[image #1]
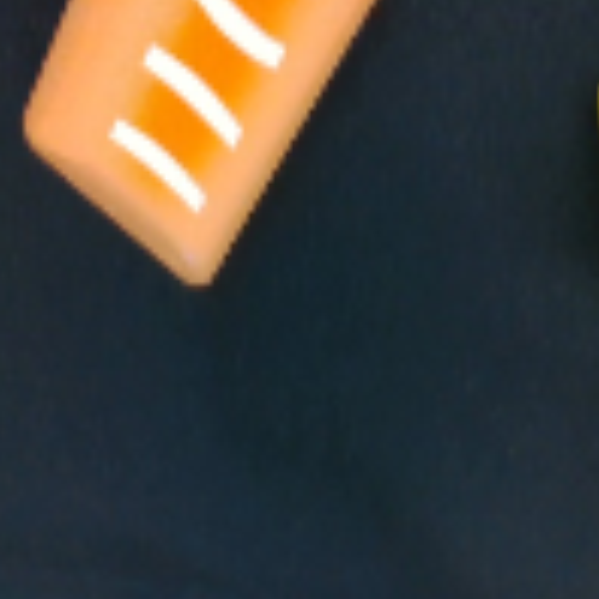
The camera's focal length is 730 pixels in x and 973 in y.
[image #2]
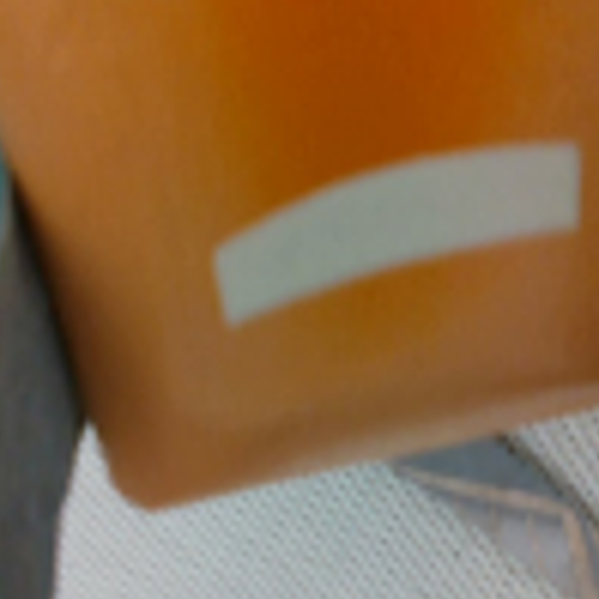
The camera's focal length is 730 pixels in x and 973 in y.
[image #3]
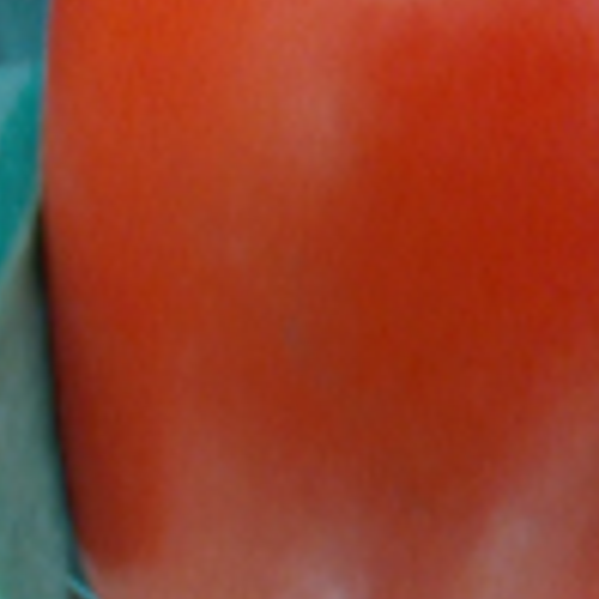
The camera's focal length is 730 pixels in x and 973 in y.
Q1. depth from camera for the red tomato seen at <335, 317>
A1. Looks like 5.3cm.

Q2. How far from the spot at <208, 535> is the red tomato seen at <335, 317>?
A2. 2.0cm or so.

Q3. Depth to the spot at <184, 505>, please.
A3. It's roughly 6.3cm from the lens.

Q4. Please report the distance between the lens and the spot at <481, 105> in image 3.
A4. Roughly 4.8cm.

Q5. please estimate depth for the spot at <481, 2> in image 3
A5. That's 4.6cm.

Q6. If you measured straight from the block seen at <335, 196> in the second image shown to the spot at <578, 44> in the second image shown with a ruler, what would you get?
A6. I get 1.9cm.

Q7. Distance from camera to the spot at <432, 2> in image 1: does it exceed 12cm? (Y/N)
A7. Y

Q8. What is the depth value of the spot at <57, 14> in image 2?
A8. 5.2cm from the camera.

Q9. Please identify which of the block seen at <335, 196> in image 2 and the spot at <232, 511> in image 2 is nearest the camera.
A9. The block seen at <335, 196> in image 2, it seems.

